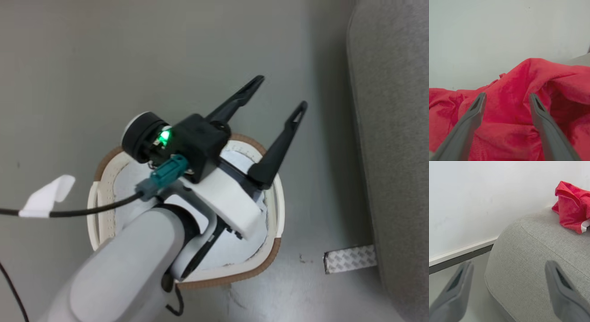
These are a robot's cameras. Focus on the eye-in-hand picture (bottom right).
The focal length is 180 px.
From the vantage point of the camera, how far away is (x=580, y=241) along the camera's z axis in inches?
15.64

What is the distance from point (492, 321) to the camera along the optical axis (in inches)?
21.98

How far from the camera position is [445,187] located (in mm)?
505

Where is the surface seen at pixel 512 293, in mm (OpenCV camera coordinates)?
(8, 132, 446)

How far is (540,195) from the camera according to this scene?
89.0 cm

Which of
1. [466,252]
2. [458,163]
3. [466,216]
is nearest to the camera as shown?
[458,163]

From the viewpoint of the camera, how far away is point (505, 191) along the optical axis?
0.692m

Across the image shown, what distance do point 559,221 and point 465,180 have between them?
301mm

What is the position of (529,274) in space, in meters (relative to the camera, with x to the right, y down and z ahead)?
(0.045, 0.074, 0.399)

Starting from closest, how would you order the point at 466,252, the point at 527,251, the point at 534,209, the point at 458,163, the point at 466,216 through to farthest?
the point at 527,251
the point at 458,163
the point at 466,216
the point at 466,252
the point at 534,209

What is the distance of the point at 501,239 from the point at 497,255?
44 mm

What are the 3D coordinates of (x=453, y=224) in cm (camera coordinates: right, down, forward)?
(-18.8, -5.7, 60.0)

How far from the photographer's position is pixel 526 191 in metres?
0.787

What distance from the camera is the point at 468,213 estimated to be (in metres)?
0.616

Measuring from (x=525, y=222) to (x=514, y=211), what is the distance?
37.8cm

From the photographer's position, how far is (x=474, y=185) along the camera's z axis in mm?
573

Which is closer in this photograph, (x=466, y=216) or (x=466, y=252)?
(x=466, y=216)

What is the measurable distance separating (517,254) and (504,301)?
0.149 m

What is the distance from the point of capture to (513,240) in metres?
0.434

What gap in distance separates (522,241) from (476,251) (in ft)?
1.269

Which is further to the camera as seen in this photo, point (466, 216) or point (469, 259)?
point (469, 259)

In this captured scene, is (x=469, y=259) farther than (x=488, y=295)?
Yes

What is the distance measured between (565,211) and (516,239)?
0.129 metres
